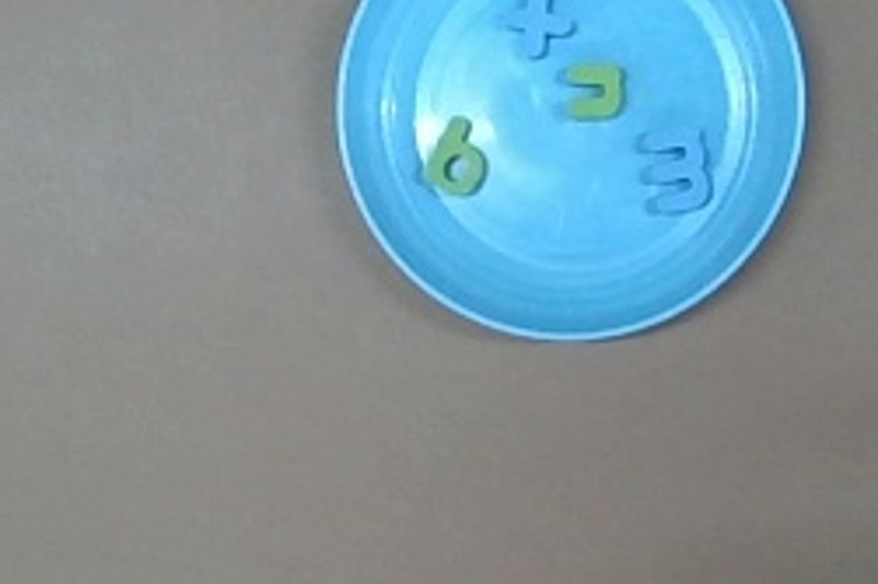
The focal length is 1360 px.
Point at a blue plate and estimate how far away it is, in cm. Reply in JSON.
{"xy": [564, 253], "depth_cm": 60.3}
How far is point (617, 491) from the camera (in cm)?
61.6
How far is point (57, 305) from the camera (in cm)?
62.1
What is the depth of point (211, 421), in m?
0.622
